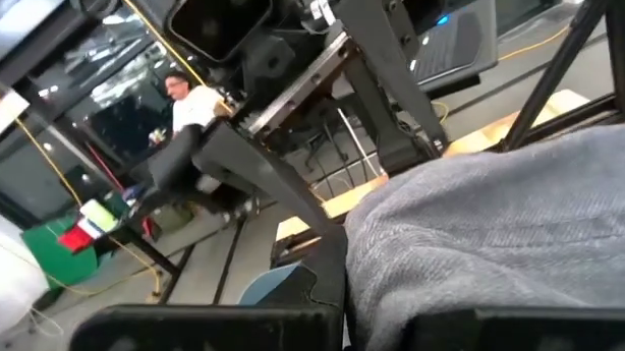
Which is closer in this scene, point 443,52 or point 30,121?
point 443,52

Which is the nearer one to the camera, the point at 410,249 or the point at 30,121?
the point at 410,249

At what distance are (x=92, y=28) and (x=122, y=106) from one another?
0.734m

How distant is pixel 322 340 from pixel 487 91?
9.387 ft

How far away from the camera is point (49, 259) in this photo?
160.05 inches

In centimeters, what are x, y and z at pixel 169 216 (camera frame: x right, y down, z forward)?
(-167.6, 47.9, 388.2)

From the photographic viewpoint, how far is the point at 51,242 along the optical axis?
13.008 ft

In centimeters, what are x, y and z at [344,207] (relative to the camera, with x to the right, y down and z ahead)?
(7.9, 7.8, 80.7)

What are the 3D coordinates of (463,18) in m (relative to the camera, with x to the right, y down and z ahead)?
(0.531, -0.551, 1.146)

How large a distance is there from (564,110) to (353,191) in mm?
476

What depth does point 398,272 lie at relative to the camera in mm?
65

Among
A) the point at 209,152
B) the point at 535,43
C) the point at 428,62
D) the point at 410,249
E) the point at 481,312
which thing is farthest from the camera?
the point at 535,43

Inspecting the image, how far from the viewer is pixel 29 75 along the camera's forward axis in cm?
327.2

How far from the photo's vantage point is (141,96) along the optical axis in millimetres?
3390

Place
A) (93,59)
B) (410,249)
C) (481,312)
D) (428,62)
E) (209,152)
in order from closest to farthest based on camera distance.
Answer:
1. (481,312)
2. (410,249)
3. (209,152)
4. (428,62)
5. (93,59)

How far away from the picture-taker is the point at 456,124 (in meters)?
2.367

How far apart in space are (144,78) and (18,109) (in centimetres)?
129.6

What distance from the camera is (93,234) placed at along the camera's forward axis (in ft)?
7.831

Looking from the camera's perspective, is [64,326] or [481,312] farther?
[64,326]

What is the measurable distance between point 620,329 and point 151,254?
345.5cm

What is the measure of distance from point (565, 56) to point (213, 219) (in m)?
3.546

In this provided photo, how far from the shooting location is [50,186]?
378.1 cm

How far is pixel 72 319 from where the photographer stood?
366.5cm
